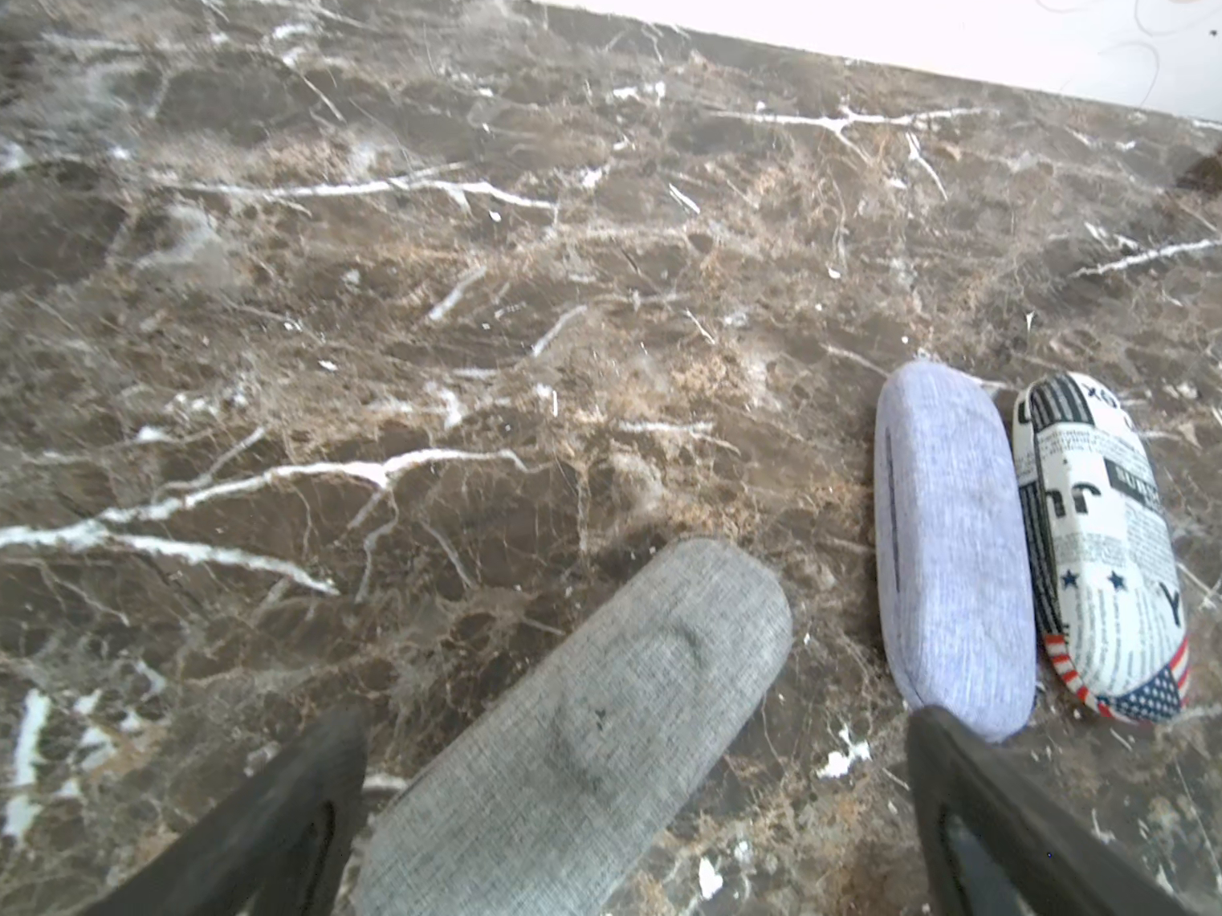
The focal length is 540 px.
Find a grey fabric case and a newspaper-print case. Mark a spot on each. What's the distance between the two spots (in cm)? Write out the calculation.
Grey fabric case: pixel (595, 727), depth: about 17.3 cm
Newspaper-print case: pixel (1092, 537), depth: about 23.7 cm
Gap across the image: about 21.9 cm
Depth gap = 23.7 - 17.3 = 6.4 cm
Distance = sqrt(gap across the image^2 + depth gap^2) = sqrt(21.9^2 + 6.4^2) = 22.8 cm
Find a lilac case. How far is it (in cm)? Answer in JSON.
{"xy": [948, 537], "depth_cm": 22.0}
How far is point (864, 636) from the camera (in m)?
0.24
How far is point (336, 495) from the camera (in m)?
0.22
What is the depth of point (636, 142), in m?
0.36
